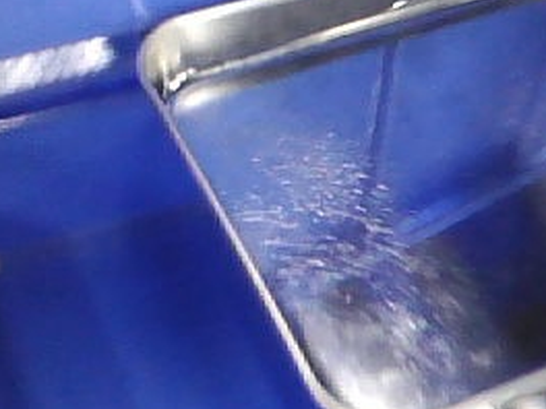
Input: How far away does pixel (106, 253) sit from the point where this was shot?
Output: 0.973 metres.
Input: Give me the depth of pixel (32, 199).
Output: 0.898 metres from the camera.
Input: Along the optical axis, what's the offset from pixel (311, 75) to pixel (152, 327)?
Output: Pixel (152, 327) is 0.521 metres farther back.
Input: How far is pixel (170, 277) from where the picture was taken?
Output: Its depth is about 0.963 metres.
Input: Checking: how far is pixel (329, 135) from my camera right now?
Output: That's 0.394 metres.
